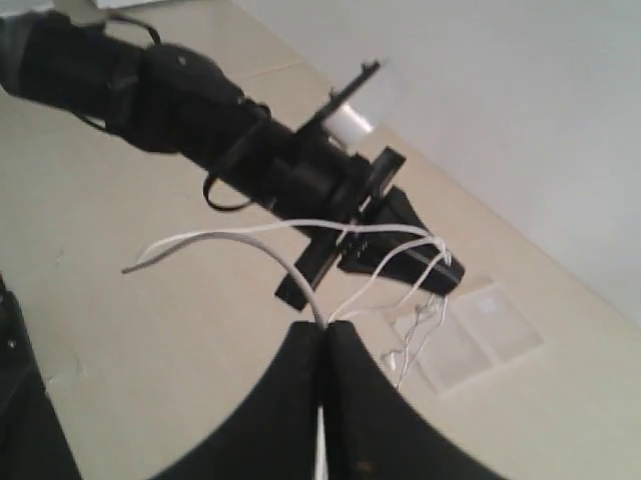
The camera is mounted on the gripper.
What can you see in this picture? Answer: A black robot arm with a gripper reaches over a pale tabletop with a tangle of thin white cord and a clear plastic container, while a dark gripper shows at the bottom edge.
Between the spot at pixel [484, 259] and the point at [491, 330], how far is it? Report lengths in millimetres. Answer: About 132 millimetres apart.
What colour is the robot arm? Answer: Black
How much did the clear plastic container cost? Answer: Can't tell from the photo
